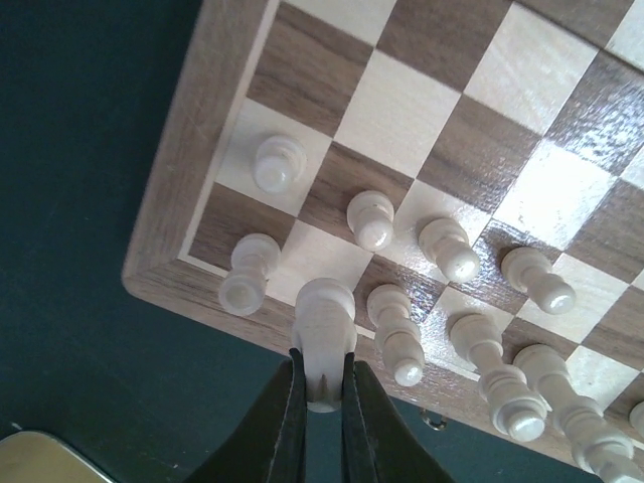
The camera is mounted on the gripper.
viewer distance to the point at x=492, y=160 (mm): 129
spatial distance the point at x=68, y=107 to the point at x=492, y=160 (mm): 157
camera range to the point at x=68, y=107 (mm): 150
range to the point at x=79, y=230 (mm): 168
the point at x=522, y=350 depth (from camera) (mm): 155
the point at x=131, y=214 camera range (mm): 165
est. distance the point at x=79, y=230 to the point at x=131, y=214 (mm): 25
